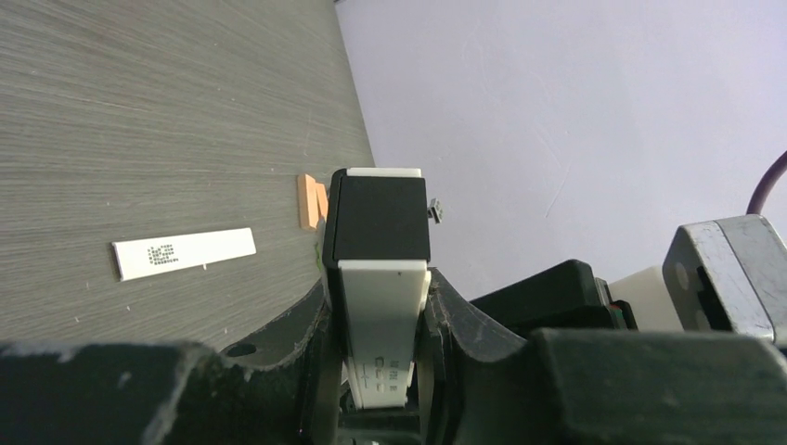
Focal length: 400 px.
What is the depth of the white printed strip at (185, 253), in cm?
33.9
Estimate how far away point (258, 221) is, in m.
0.448
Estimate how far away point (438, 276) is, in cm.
12.8
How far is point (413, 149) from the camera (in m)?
0.861
